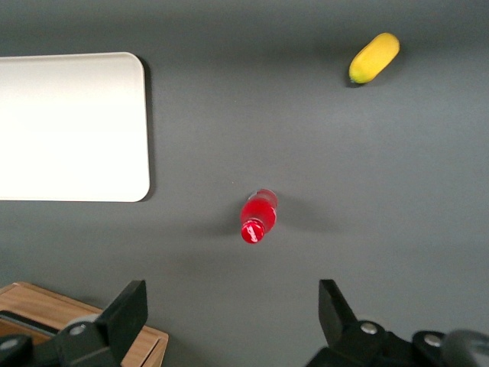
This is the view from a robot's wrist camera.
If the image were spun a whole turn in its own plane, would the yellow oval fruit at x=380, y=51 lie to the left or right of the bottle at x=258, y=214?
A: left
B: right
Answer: B
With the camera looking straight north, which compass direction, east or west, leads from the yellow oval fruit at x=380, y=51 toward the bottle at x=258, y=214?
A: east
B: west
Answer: B
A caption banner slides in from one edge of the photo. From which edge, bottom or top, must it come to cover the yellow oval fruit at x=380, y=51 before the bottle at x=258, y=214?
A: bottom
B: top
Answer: B
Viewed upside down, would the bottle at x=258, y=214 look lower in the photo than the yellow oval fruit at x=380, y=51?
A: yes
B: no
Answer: B
